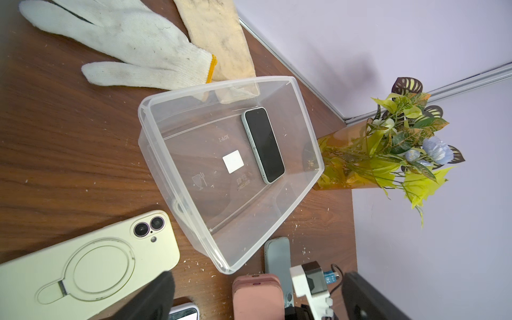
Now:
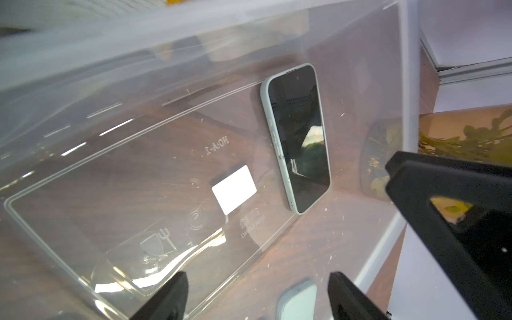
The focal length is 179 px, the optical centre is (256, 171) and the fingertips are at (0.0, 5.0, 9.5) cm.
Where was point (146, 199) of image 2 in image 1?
[194, 157]
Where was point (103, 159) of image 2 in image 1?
[178, 137]
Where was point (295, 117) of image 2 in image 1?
[257, 130]
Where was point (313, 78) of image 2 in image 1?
[265, 114]
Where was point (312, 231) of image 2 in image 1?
[279, 200]
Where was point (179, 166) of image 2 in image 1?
[207, 145]
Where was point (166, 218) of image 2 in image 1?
[202, 168]
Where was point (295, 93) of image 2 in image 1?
[257, 119]
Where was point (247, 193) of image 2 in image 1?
[239, 165]
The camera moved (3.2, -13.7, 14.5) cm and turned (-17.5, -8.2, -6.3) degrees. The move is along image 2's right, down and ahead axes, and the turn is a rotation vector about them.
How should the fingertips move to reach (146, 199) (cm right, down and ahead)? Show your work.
In image 1: (194, 157)
Lens distortion: small
Corrected for the turn = (194, 157) rotated by (17.5, 8.2, 6.3) degrees = (223, 95)
Disparity in y = 95 - 199 = -104 px
Pixels from centre = 95 - 171 = -76 px
Depth = (focal length * move down - pixels from centre * move ahead) / disparity = (179 * (-13.7) - (-76) * 14.5) / (-104) = (-2452.3 - (-1102)) / (-104) = -1350.3 / (-104) = 13.0 cm
Right of the camera = (x - centre x) * depth / focal length = (146 - 256) * 13.0 / 179 = -8.0 cm
Down from the camera = (y - centre y) * depth / focal length = (199 - 171) * 13.0 / 179 = 2.0 cm
From the fingertips = (right, down, depth) - fingertips = (-8.0, 2.0, 13.0) - (0.0, 5.0, 9.5) = (-8.0, -3.0, 3.5) cm
Between the fingers? no
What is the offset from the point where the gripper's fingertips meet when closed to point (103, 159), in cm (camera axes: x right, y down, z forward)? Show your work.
In image 1: (178, 137)
Lens distortion: small
Corrected for the turn = (178, 137) rotated by (17.5, 8.2, 6.3) degrees = (207, 70)
Disparity in x = 207 - 103 = 104 px
Pixels from centre = 207 - 256 = -49 px
Depth = (focal length * move right - pixels from centre * move ahead) / disparity = (179 * 3.2 - (-49) * 14.5) / 104 = (572.8 - (-710.5)) / 104 = 1283.3 / 104 = 12.3 cm
Right of the camera = (x - centre x) * depth / focal length = (103 - 256) * 12.3 / 179 = -10.5 cm
Down from the camera = (y - centre y) * depth / focal length = (159 - 171) * 12.3 / 179 = -0.8 cm
From the fingertips = (right, down, depth) - fingertips = (-10.5, -0.8, 12.3) - (0.0, 5.0, 9.5) = (-10.5, -5.8, 2.8) cm
Between the fingers? no
